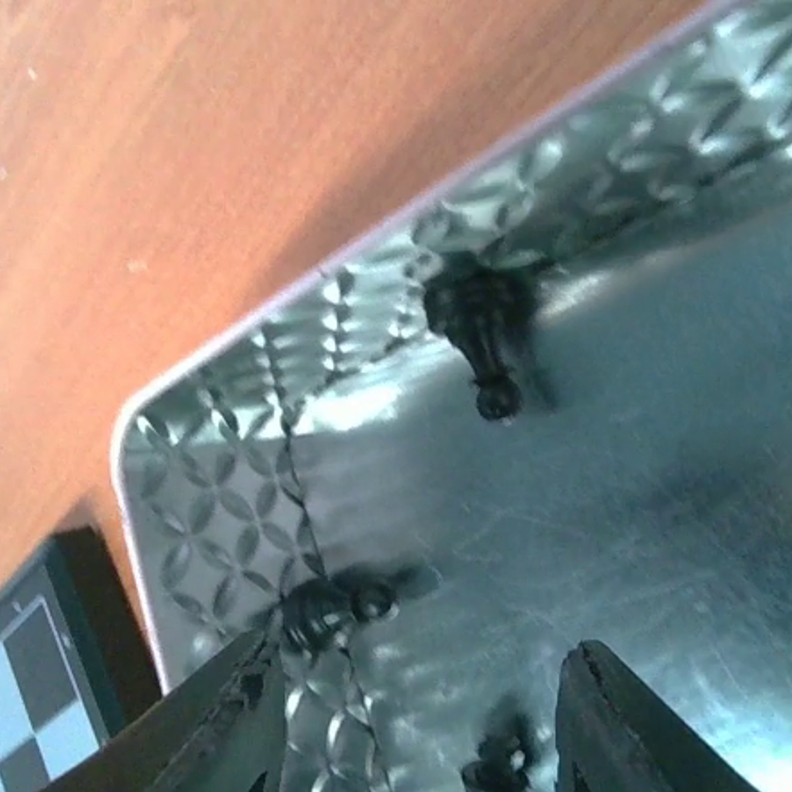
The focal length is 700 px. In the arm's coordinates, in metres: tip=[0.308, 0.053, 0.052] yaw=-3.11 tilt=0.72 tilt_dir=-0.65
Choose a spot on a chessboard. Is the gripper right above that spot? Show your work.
Chessboard: pixel (31, 690)
Spot straight below the gripper: (557, 590)
Error right in the image ≈ -0.167 m
Error up in the image ≈ -0.055 m
Image right, in the arm's axes = (cos(yaw), sin(yaw)) = (cos(-3.11), sin(-3.11)) = (-1.000, -0.032)
Image up, in the arm's axes = (-sin(yaw), cos(yaw)) = (0.032, -1.000)
Move = error right × image right + error up × image up = -0.167 × (-1.000, -0.032) + (-0.055) × (0.032, -1.000) = (0.165, 0.060) m
Goal = tip + move = (0.308, 0.053) + (0.165, 0.060) = (0.473, 0.113) m
Length of the move = √(0.165² + 0.060²) = 0.176 m
Lined up (within 0.02 m)? 0.176 ≥ 0.02, so no
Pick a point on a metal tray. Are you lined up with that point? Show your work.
Metal tray: pixel (735, 484)
Spot straight below the gripper: (557, 590)
Error right in the image ≈ 0.031 m
Error up in the image ≈ 0.022 m
Image right, in the arm's axes = (cos(yaw), sin(yaw)) = (cos(-3.11), sin(-3.11)) = (-1.000, -0.032)
Image up, in the arm's axes = (-sin(yaw), cos(yaw)) = (0.032, -1.000)
Move = error right × image right + error up × image up = 0.031 × (-1.000, -0.032) + 0.022 × (0.032, -1.000) = (-0.030, -0.023) m
Goal = tip + move = (0.308, 0.053) + (-0.030, -0.023) = (0.278, 0.030) m
Length of the move = √((-0.030)² + (-0.023)²) = 0.038 m
Lined up (within 0.02 m)? 0.038 ≥ 0.02, so no
